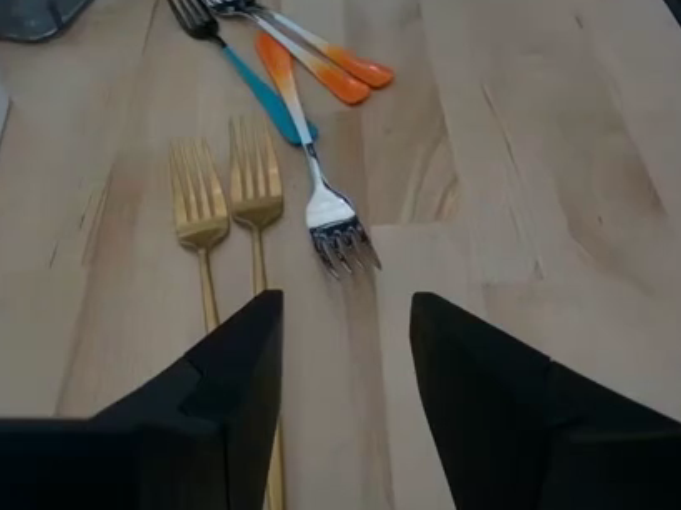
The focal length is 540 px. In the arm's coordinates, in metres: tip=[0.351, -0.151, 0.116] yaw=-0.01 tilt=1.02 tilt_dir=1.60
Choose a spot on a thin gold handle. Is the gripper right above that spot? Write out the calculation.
Thin gold handle: pixel (205, 255)
Spot straight below the gripper: (356, 474)
Gap right in the image ≈ -0.067 m
Gap up in the image ≈ 0.099 m
Image right, in the arm's axes = (cos(yaw), sin(yaw)) = (cos(-0.01), sin(-0.01)) = (1.000, -0.010)
Image up, in the arm's axes = (-sin(yaw), cos(yaw)) = (0.010, 1.000)
Move = gap right × image right + gap up × image up = -0.067 × (1.000, -0.010) + 0.099 × (0.010, 1.000) = (-0.066, 0.100) m
Target = tip + move = (0.351, -0.151) + (-0.066, 0.100) = (0.285, -0.051) m
Length of the move = √((-0.066)² + 0.100²) = 0.120 m
Lined up (within 0.02 m)? 0.120 ≥ 0.02, so no
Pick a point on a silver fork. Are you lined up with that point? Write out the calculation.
Silver fork: pixel (338, 234)
Spot straight below the gripper: (356, 474)
Gap right in the image ≈ -0.002 m
Gap up in the image ≈ 0.106 m
Image right, in the arm's axes = (cos(yaw), sin(yaw)) = (cos(-0.01), sin(-0.01)) = (1.000, -0.010)
Image up, in the arm's axes = (-sin(yaw), cos(yaw)) = (0.010, 1.000)
Move = gap right × image right + gap up × image up = -0.002 × (1.000, -0.010) + 0.106 × (0.010, 1.000) = (-0.001, 0.106) m
Target = tip + move = (0.351, -0.151) + (-0.001, 0.106) = (0.350, -0.045) m
Length of the move = √((-0.001)² + 0.106²) = 0.106 m
Lined up (within 0.02 m)? 0.106 ≥ 0.02, so no
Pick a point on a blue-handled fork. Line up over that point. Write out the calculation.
Blue-handled fork: pixel (193, 15)
Spot straight below the gripper: (356, 474)
Gap right in the image ≈ -0.094 m
Gap up in the image ≈ 0.288 m
Image right, in the arm's axes = (cos(yaw), sin(yaw)) = (cos(-0.01), sin(-0.01)) = (1.000, -0.010)
Image up, in the arm's axes = (-sin(yaw), cos(yaw)) = (0.010, 1.000)
Move = gap right × image right + gap up × image up = -0.094 × (1.000, -0.010) + 0.288 × (0.010, 1.000) = (-0.091, 0.289) m
Target = tip + move = (0.351, -0.151) + (-0.091, 0.289) = (0.260, 0.138) m
Length of the move = √((-0.091)² + 0.289²) = 0.303 m
Lined up before moving (within 0.02 m)? 0.303 ≥ 0.02, so no
